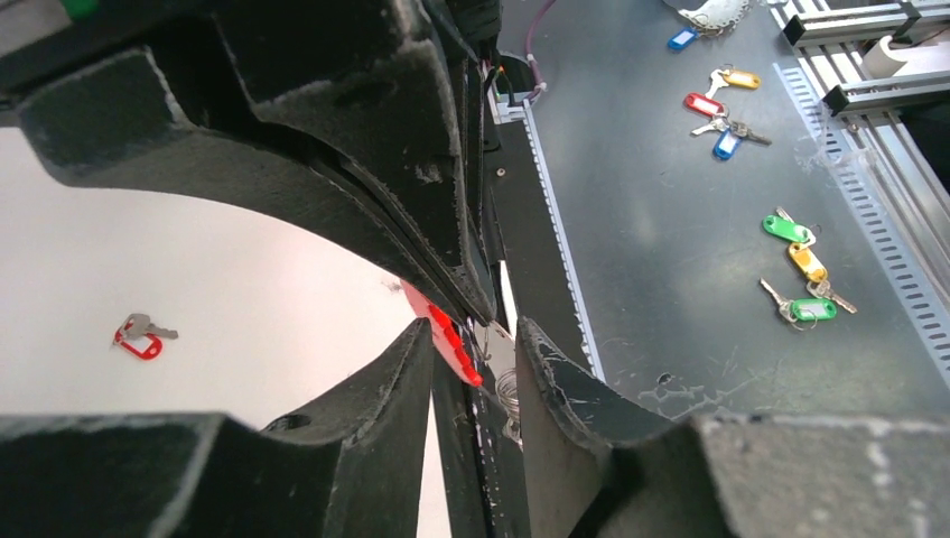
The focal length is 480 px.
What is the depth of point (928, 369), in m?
0.475
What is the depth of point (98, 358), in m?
0.452
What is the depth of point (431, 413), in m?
0.447
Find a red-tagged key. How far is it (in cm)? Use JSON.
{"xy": [697, 101], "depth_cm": 59.1}
